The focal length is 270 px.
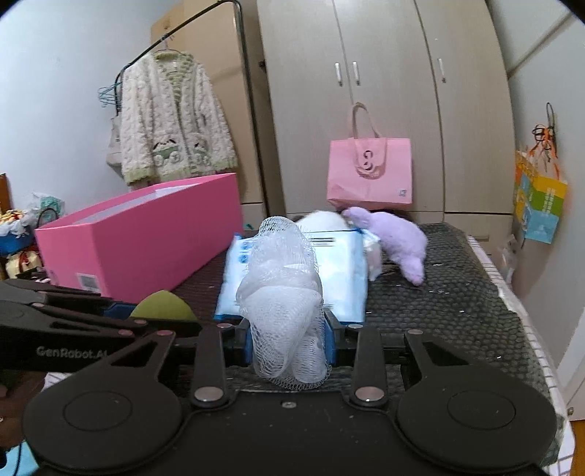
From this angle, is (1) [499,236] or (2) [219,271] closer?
(2) [219,271]

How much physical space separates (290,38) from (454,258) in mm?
1133

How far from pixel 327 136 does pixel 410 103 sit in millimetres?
372

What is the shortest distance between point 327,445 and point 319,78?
118.0cm

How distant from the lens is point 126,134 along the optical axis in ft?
2.824

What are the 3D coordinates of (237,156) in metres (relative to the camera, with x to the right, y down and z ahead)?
(-0.258, -0.501, 1.317)

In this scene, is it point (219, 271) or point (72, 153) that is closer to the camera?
point (219, 271)

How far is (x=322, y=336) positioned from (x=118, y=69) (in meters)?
1.933

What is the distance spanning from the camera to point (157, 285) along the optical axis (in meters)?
0.283

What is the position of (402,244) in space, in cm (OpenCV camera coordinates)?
(11.6, -1.1, 26.2)

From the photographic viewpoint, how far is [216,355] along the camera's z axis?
0.075 metres

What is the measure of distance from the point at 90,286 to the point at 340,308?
0.250 m

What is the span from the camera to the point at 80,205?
1180mm

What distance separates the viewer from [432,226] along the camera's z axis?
38.3cm

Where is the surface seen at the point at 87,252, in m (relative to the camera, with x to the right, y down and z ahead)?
(-0.191, -0.003, 0.209)

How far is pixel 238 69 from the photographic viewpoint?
1.125m

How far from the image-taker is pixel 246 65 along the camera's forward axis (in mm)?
828

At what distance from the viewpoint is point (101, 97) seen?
1.015 metres

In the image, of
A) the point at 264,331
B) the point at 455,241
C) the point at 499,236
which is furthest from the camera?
the point at 499,236

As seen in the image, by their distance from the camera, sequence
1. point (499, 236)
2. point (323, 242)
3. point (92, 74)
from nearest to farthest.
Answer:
point (323, 242), point (499, 236), point (92, 74)

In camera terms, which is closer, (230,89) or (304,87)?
(304,87)

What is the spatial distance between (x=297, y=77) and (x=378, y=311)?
108.7 cm

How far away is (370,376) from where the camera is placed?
0.063m
